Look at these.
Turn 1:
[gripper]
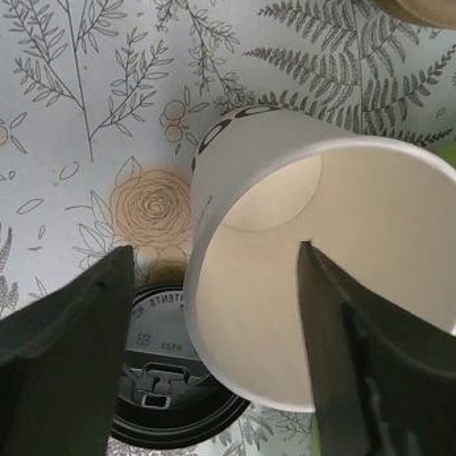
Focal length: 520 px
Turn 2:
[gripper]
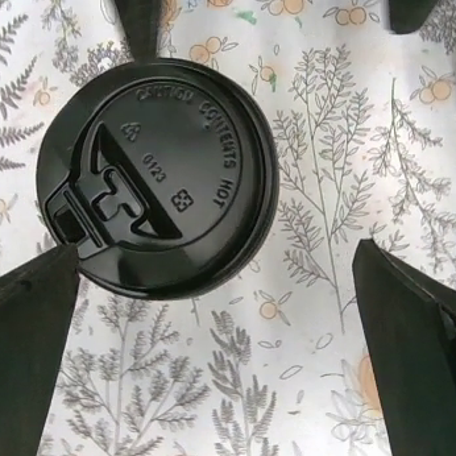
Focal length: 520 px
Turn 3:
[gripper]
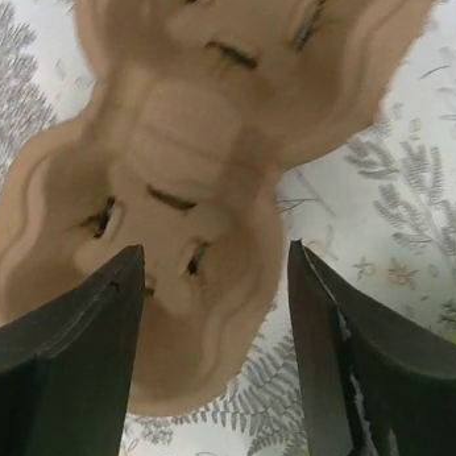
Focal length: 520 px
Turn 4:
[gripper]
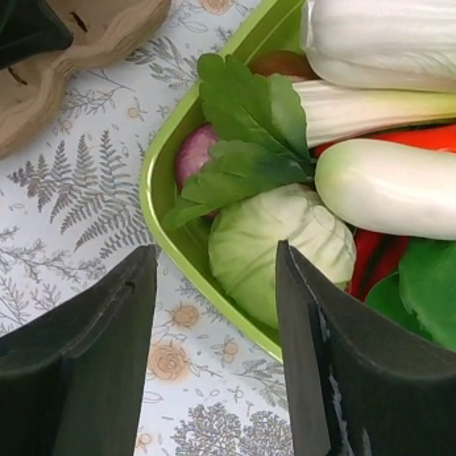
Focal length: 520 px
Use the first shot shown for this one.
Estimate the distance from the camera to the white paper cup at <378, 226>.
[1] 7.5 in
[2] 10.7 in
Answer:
1
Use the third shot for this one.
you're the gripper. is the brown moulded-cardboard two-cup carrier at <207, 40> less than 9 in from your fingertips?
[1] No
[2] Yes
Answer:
2
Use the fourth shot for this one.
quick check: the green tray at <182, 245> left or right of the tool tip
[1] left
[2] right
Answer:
1
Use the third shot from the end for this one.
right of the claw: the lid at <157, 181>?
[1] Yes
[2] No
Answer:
2
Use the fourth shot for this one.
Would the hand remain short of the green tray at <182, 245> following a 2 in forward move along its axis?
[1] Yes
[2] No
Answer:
1
